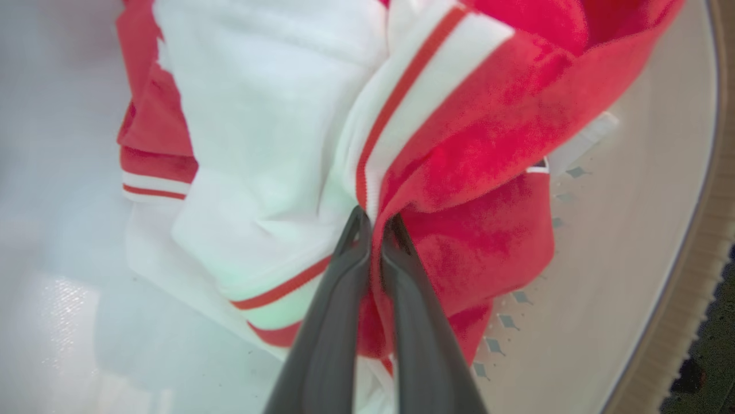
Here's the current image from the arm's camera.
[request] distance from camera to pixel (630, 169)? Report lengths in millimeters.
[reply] The depth is 111 millimeters.
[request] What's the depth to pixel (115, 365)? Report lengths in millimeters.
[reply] Roughly 118 millimeters from the viewpoint.
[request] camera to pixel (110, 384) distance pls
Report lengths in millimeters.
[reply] Roughly 117 millimeters.
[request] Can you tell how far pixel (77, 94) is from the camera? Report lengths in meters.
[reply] Depth: 0.097 meters.
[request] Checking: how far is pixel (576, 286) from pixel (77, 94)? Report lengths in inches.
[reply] Close to 8.2 inches.
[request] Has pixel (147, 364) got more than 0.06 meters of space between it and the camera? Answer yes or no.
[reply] Yes.
